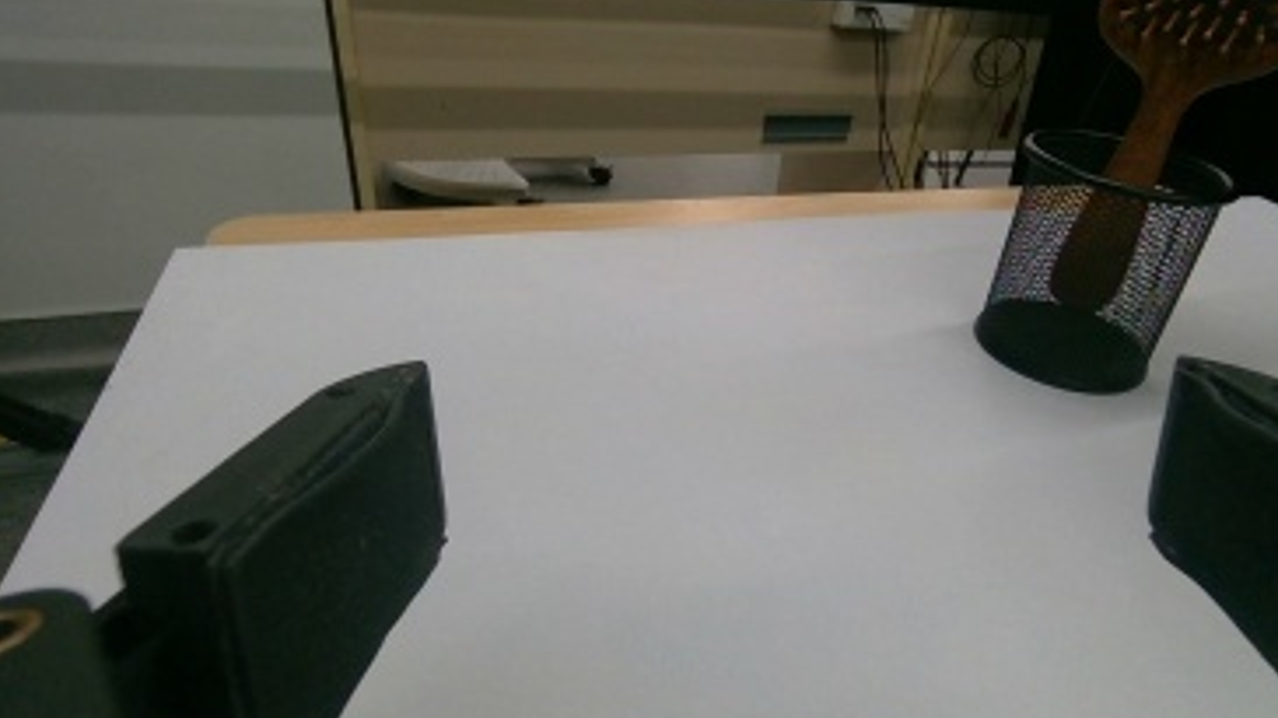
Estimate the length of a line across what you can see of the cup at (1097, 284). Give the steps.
True size ≈ 9.3 cm
Edge pixels: (1070, 386), (1124, 187)
Size in pixels = sqrt((1124 - 1070)^2 + (386 - 187)^2) = 206 px
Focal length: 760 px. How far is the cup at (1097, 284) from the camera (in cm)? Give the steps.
Distance from the camera = focal length * true size / size in pixels = 760 * 9.3 / 206 = 34.3 cm
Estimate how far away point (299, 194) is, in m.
1.302
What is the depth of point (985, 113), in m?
1.751
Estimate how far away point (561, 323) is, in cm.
35.5
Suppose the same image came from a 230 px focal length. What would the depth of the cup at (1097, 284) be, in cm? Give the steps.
Distance from the camera = focal length * true size / size in pixels = 230 * 9.3 / 206 = 10.4 cm
